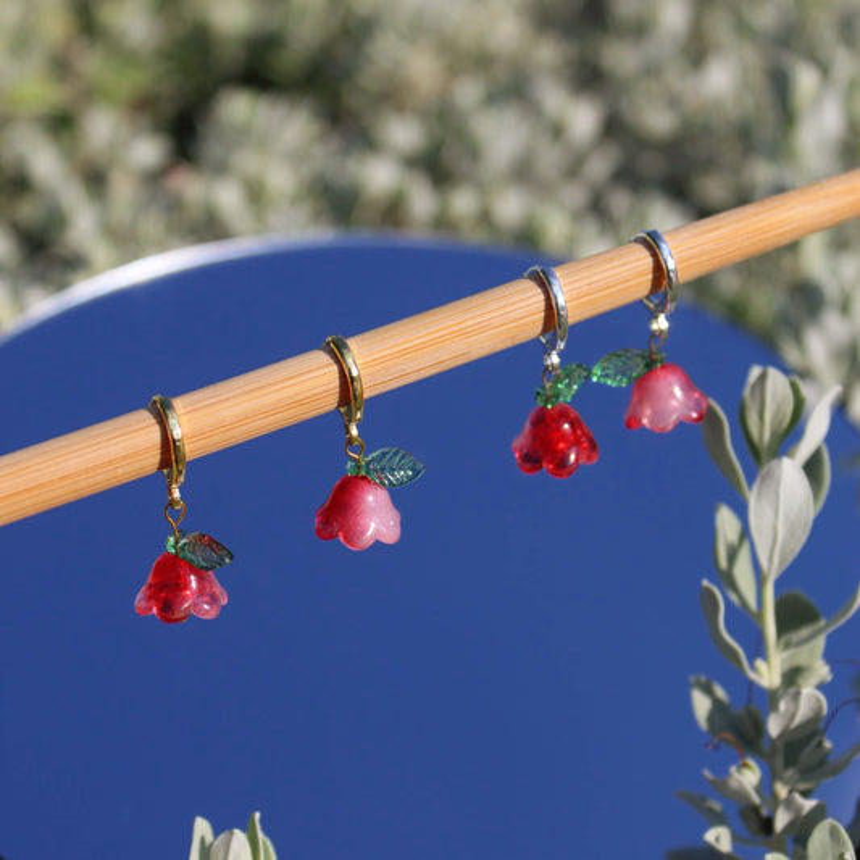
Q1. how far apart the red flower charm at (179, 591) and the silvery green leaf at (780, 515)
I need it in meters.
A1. 0.086 meters

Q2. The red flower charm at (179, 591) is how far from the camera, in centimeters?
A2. 23.5 centimeters

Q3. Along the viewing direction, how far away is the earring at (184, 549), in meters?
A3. 0.236 meters

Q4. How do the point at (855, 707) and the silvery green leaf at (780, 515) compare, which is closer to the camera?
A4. the silvery green leaf at (780, 515)

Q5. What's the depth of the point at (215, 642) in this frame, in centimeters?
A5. 31.3 centimeters

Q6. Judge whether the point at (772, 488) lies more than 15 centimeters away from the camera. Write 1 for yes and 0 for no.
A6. 1

